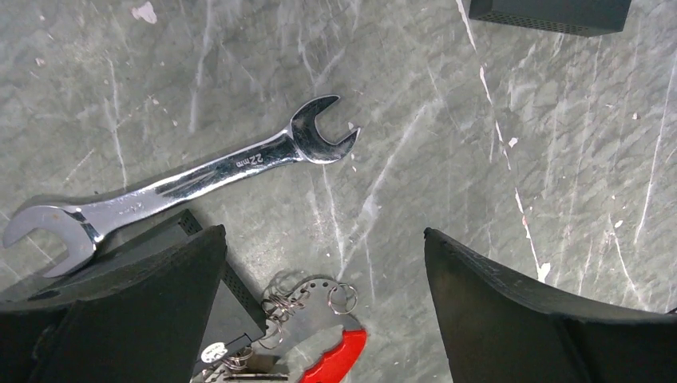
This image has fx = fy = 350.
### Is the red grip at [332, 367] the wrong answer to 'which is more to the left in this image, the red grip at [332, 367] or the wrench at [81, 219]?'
Yes

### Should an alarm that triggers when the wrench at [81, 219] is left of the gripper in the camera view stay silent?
No

